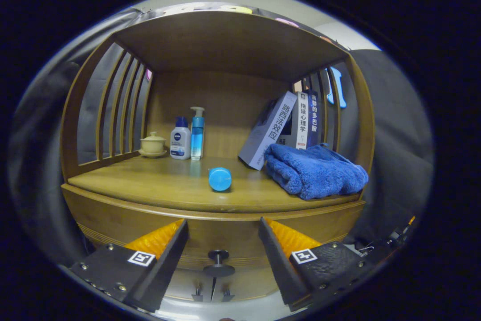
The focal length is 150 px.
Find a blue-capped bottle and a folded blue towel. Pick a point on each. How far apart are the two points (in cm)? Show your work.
Blue-capped bottle: at (221, 179), depth ≈ 19.5 cm
Folded blue towel: at (314, 171), depth ≈ 17.5 cm
Difference in the image plane ≈ 12.9 cm
Depth difference = 19.5 − 17.5 = 2.0 cm
Straight-line distance = √(difference in the image plane² + depth difference²) = √(12.9² + 2.0²) = 13.1 cm
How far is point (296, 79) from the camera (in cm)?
40.1
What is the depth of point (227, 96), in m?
0.465
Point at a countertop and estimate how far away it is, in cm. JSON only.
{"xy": [167, 187], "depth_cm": 19.8}
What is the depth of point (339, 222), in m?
0.166
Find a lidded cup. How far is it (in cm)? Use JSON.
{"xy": [152, 145], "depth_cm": 38.5}
